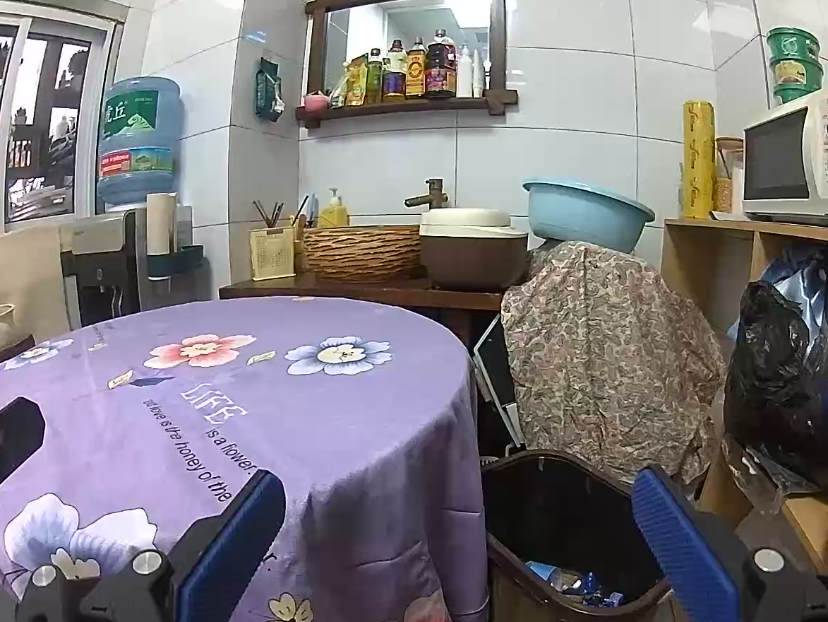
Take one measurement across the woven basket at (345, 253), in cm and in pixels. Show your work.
Actual span ~ 13.6 cm
Edges: (361, 226), (363, 280)
Apparent span = sqrt((363 - 361)**2 + (280 - 226)**2) = 54 px
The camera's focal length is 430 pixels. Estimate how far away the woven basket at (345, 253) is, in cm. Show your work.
Distance from the camera = focal length * actual span / apparent span = 430 * 13.6 / 54 = 108.3 cm
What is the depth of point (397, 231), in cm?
103.5
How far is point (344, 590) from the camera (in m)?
0.275
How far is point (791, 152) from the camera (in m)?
0.593
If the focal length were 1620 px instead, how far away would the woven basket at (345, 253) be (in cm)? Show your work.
Distance from the camera = focal length * actual span / apparent span = 1620 * 13.6 / 54 = 408.0 cm
